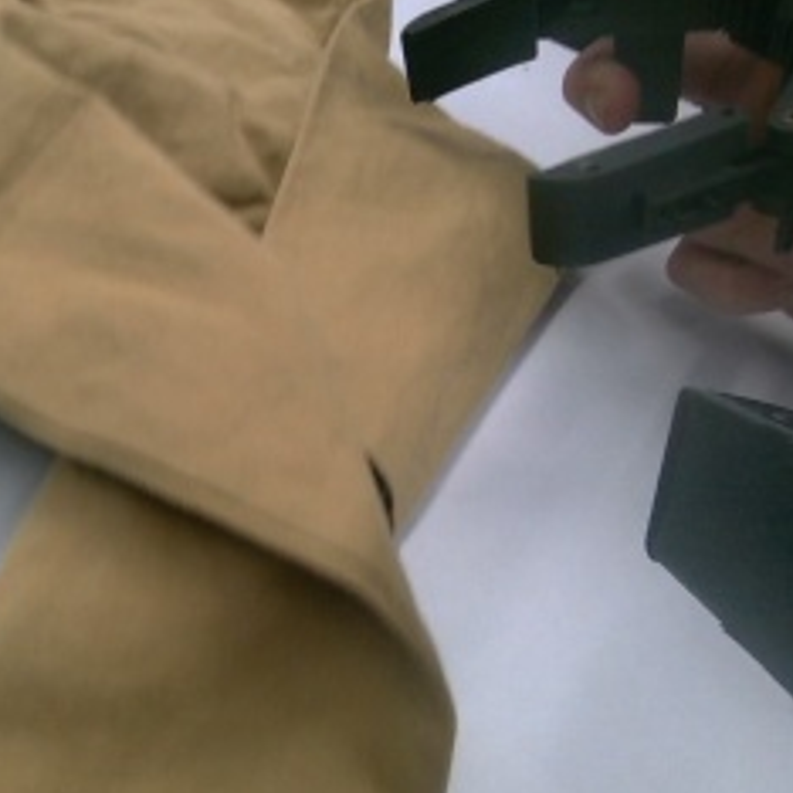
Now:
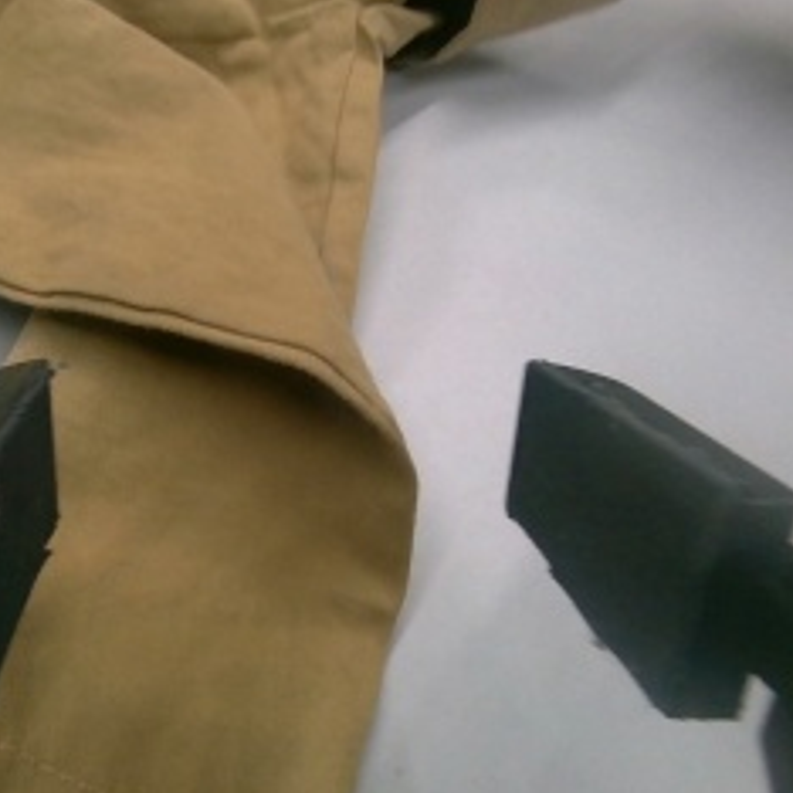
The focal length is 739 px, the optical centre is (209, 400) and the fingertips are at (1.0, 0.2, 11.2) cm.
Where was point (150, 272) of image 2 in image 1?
[186, 430]
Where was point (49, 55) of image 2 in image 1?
[100, 174]
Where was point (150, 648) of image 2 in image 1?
out of view
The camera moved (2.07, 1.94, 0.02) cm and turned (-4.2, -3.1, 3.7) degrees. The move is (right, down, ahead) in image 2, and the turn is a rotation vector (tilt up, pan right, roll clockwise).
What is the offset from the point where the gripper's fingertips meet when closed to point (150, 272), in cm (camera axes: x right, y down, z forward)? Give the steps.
In image 1: (186, 430)
Lens distortion: small
Corrected for the turn = (186, 430) rotated by (4.2, 3.1, -3.7) degrees = (226, 376)
Shift in y = 376 − 272 = 104 px
Pixels from centre = 376 − 400 = -24 px
Depth = (focal length × move down − pixels from centre × move ahead) / shift = (739 × 1.94 − (-24) × 0.02) / 104 = (1433.66 − (-0.48)) / 104 = 1434.14 / 104 = 13.8 cm
Right of the camera = (x − centre x) × depth / focal length = (150 − 209) × 13.8 / 739 = -1.1 cm
Down from the camera = (y − centre y) × depth / focal length = (272 − 400) × 13.8 / 739 = -2.4 cm
From the fingertips = (right, down, depth) − fingertips = (-1.1, -2.4, 13.8) − (1.0, 0.2, 11.2) = (-2.1, -2.6, 2.6) cm
Would the fingertips close on that exact spot? no
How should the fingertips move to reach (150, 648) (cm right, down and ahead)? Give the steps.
In image 1: out of view, so can't triangulate
Depth by eye ≈ 10.5 cm
Right of the camera = (x − centre x) × depth / focal length = (150 − 209) × 10.5 / 739 = -0.8 cm
Down from the camera = (y − centre y) × depth / focal length = (648 − 400) × 10.5 / 739 = 3.5 cm
From the fingertips = (right, down, depth) − fingertips = (-0.8, 3.5, 10.5) − (1.0, 0.2, 11.2) = (-1.8, 3.3, -0.7) cm
Would the fingertips close on that exact spot? no
